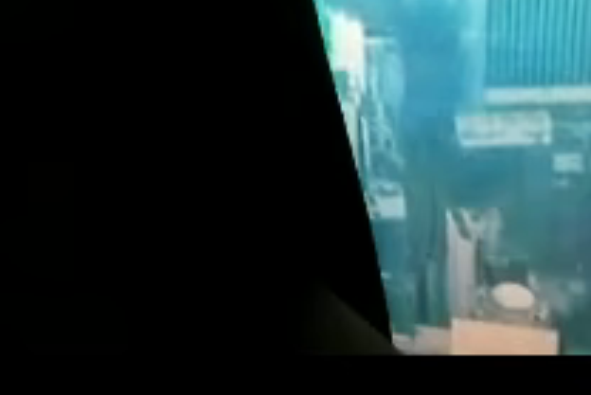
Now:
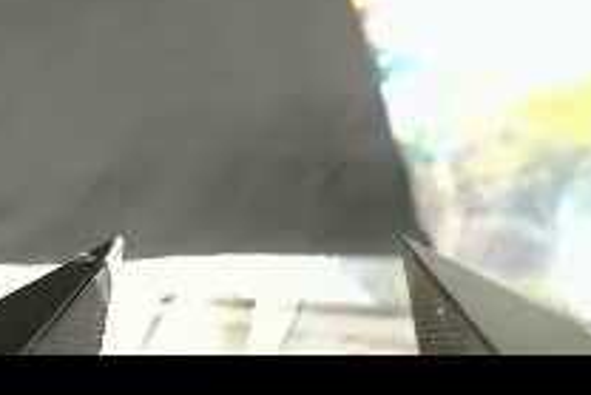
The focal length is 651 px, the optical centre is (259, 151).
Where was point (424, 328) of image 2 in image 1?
on the gripper
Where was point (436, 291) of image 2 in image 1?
on the gripper
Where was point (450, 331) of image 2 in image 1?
on the gripper
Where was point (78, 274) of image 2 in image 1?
on the gripper
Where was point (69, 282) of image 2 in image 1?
on the gripper
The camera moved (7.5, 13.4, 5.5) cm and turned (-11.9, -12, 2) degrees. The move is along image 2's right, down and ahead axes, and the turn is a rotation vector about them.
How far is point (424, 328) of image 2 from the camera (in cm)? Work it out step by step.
Same point in image 1: it moves with the camera, so can't triangulate
Estimated depth: about 17.5 cm
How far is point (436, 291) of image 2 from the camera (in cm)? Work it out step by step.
Same point in image 1: it moves with the camera, so can't triangulate
Estimated depth: about 16.4 cm
